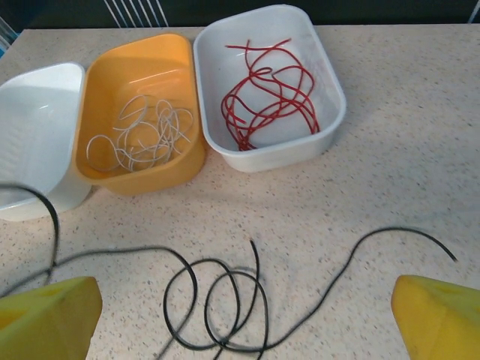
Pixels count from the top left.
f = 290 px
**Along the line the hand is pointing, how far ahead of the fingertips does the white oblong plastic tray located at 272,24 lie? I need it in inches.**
Still 17.0 inches.

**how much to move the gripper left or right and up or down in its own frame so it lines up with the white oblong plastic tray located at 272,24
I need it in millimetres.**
Go 44 millimetres right and 92 millimetres up.

